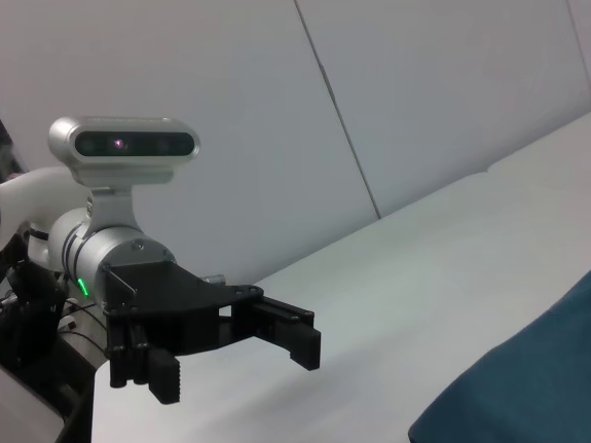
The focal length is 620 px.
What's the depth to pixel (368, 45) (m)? Roughly 0.853m
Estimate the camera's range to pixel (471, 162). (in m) Roughly 0.932m
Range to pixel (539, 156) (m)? Roughly 0.856m
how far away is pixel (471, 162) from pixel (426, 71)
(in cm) Roughly 15.4cm
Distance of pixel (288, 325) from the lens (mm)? Roughly 385mm
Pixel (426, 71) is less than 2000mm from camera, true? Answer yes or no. Yes
